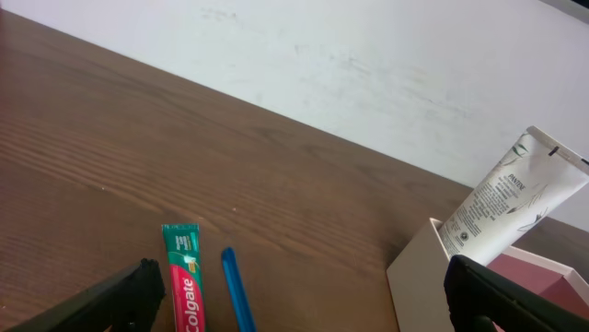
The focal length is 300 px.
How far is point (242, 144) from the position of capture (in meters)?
0.473

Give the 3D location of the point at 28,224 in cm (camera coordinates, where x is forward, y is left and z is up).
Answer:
(24.8, 22.6, -4.8)

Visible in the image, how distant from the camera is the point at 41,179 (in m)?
0.288

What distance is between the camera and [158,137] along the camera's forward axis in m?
0.408

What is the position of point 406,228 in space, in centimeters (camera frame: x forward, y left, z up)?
(45.3, -16.6, -9.3)

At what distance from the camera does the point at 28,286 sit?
0.700 feet

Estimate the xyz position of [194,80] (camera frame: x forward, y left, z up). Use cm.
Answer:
(59.2, 20.3, 17.1)

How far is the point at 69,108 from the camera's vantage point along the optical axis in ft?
1.273

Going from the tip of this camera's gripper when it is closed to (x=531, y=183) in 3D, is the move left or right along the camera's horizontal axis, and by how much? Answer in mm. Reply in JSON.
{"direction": "right", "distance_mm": 195}

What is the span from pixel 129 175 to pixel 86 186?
0.139 feet

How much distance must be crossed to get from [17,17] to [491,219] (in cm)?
79.2

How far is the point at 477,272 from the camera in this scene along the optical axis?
3.18 inches

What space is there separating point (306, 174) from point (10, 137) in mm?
359

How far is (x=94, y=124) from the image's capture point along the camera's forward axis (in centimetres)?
38.0

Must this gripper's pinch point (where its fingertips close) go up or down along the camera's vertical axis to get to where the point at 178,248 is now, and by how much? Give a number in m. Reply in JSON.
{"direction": "down", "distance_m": 0.039}

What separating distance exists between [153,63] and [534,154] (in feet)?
2.012

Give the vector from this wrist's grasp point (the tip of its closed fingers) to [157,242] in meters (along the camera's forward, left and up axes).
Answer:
(0.185, 0.130, -0.037)

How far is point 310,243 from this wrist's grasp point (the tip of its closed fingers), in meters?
0.264

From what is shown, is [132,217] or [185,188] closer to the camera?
[132,217]

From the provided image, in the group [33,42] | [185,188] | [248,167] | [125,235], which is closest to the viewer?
[125,235]

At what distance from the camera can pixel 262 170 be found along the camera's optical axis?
1.436 feet

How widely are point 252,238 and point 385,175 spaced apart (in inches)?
13.01

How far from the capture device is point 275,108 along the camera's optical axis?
2.011 ft

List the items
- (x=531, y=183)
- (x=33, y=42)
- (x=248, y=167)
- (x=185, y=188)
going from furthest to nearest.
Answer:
(x=33, y=42) > (x=248, y=167) > (x=185, y=188) > (x=531, y=183)

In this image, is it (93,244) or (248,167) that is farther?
(248,167)

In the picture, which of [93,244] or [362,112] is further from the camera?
[362,112]

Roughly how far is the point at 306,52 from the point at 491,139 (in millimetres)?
427
